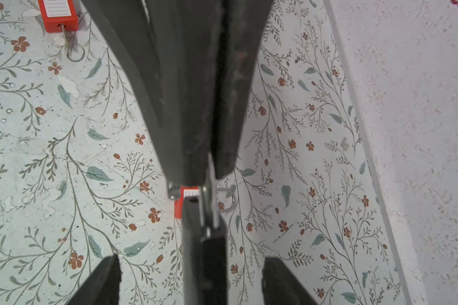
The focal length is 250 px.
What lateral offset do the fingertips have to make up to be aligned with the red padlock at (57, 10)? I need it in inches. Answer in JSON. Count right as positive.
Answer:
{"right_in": -6.4}
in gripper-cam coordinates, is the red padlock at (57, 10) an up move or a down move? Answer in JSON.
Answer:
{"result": "up"}
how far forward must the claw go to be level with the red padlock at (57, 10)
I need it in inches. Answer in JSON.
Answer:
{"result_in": 11.0}
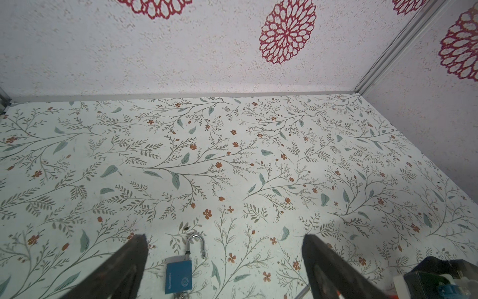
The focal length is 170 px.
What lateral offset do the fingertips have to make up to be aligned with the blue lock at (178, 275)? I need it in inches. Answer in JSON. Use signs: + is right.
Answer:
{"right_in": -2.6}
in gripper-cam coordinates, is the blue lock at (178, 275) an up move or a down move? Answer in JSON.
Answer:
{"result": "down"}
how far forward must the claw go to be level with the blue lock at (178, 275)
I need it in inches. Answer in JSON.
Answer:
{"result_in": 3.1}
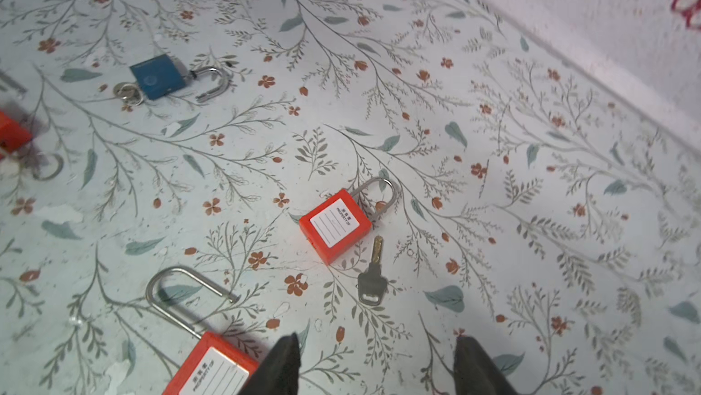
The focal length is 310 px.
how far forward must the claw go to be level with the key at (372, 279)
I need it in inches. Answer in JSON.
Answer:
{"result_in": 4.9}
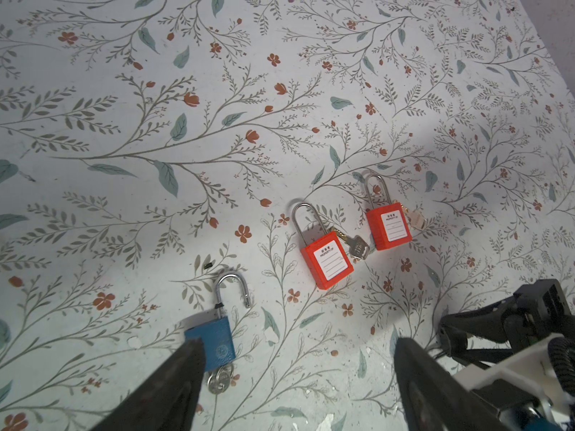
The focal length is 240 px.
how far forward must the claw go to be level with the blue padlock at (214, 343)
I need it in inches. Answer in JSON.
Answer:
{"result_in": 3.1}
